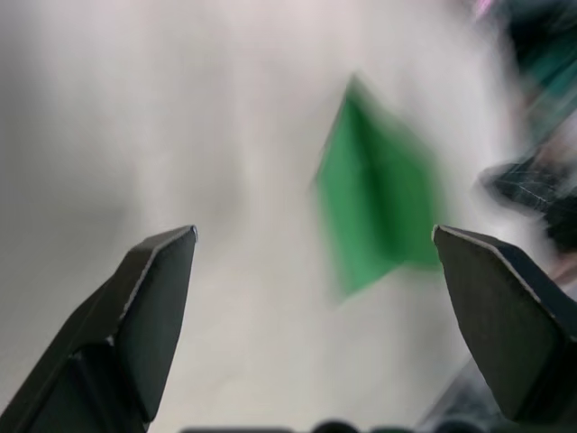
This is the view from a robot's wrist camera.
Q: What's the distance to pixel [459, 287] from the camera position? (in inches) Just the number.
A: 3.5
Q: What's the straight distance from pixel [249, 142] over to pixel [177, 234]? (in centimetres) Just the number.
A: 9.1
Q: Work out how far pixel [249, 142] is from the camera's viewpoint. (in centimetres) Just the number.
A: 17.1
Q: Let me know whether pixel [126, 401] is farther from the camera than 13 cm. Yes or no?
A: no
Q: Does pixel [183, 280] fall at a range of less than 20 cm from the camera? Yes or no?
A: yes
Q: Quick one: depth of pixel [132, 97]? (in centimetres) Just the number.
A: 13.2
